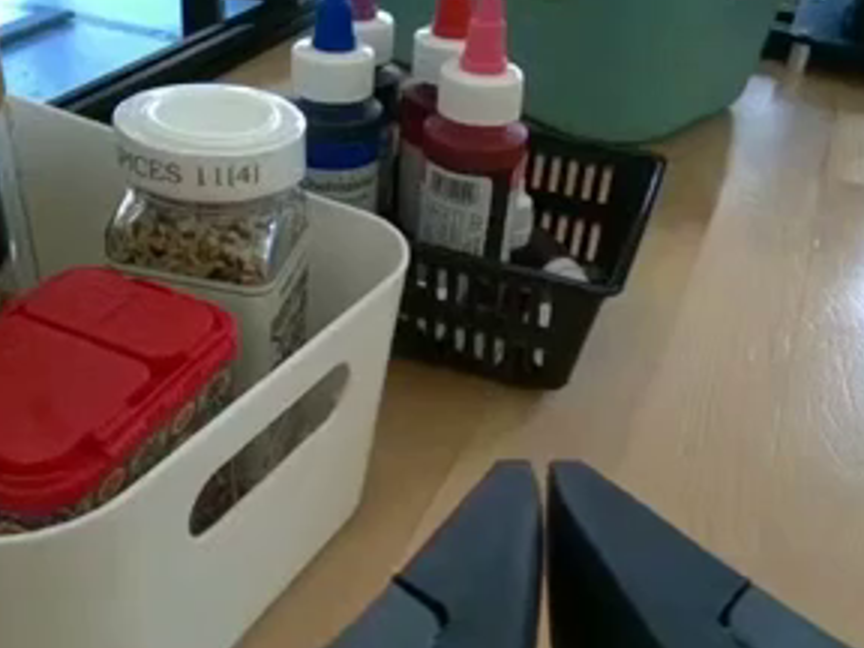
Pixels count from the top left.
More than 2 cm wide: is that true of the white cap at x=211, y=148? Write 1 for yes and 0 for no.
1

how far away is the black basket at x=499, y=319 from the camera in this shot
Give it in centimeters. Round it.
32 cm

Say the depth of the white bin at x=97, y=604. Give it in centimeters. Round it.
18 cm

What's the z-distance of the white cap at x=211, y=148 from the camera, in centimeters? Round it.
22 cm

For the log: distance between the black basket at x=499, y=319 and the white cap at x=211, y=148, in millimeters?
134 mm

